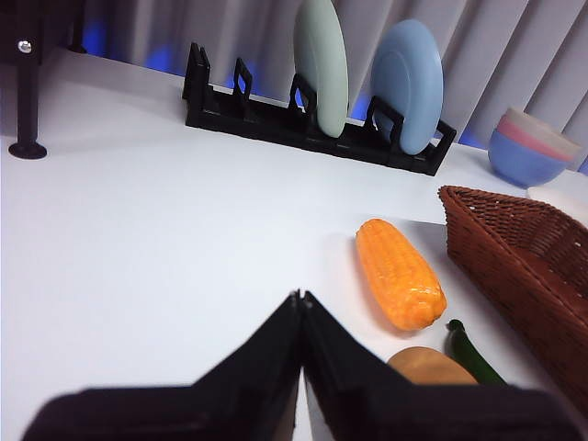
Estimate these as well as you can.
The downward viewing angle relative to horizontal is 29°.
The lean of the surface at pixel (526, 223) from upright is 22°.
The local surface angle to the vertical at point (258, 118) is 89°.
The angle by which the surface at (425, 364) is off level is 19°.
